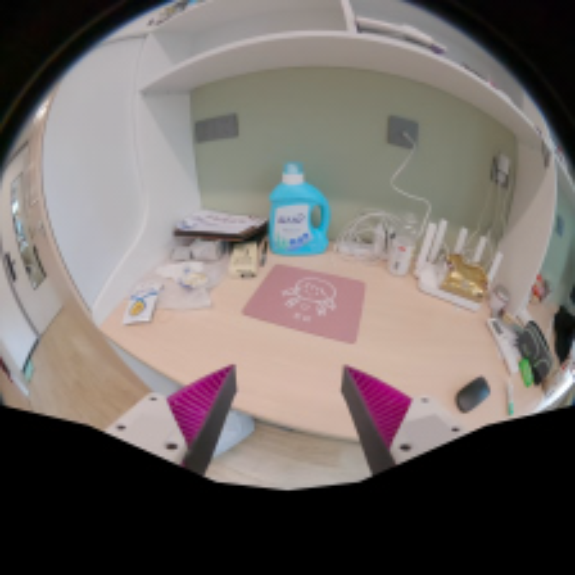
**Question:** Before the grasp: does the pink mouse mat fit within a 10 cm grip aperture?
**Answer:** No.

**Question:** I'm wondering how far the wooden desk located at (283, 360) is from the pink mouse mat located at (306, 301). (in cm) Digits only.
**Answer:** 17.0

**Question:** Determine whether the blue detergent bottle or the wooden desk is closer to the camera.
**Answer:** wooden desk

